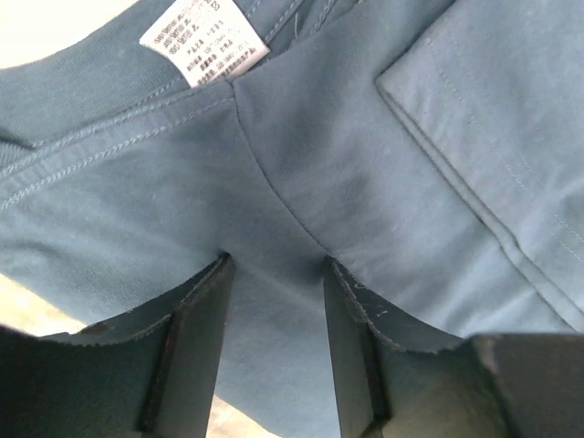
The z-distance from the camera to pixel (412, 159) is 5.5 inches.
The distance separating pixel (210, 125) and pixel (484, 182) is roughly 4.4 inches.
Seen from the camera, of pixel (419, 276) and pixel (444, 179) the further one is pixel (419, 276).
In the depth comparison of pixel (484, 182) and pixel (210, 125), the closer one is pixel (210, 125).
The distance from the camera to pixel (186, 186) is 5.2 inches.
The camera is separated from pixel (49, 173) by 4.8 inches.
